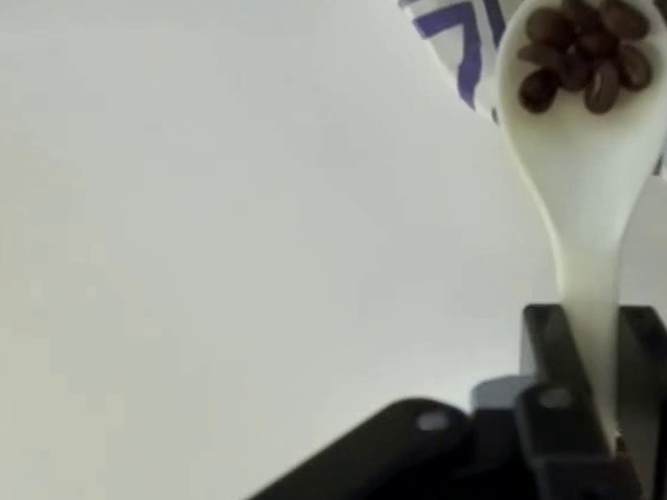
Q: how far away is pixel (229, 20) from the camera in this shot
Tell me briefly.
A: Pixel (229, 20) sits 25.2 cm from the camera.
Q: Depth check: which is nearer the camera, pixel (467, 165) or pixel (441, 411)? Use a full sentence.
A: Between pixel (441, 411) and pixel (467, 165), the nearer to the camera turns out to be pixel (441, 411).
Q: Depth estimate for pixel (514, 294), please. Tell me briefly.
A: In camera coordinates, pixel (514, 294) has a depth of 24.8 cm.
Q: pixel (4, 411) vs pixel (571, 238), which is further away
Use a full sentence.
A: When pixel (4, 411) and pixel (571, 238) are compared by camera distance, the farther is pixel (4, 411).
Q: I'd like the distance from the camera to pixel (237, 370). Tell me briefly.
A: The camera depth at pixel (237, 370) is 27.8 cm.
